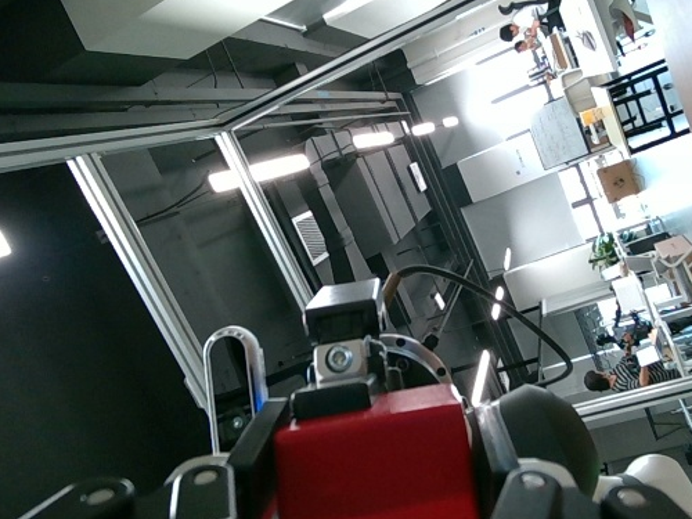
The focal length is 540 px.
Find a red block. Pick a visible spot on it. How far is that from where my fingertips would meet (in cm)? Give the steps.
Where the fingertips would meet: at (386, 431), depth ~ 16.4 cm
Red block: at (377, 482), depth ~ 13.0 cm
Forward = object depth - fingertip depth = 13.0 - 16.4 = -3.4 cm
Right of the fingertips ~ 0.0 cm
Down from the fingertips ~ 0.0 cm
Distance = sqrt(forward**2 + right**2 + down**2) = sqrt((-3.4)**2 + 0.0**2 + 0.0**2) = 3.4 cm
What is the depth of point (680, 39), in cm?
109.3
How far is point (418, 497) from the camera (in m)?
0.129
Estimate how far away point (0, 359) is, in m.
2.246
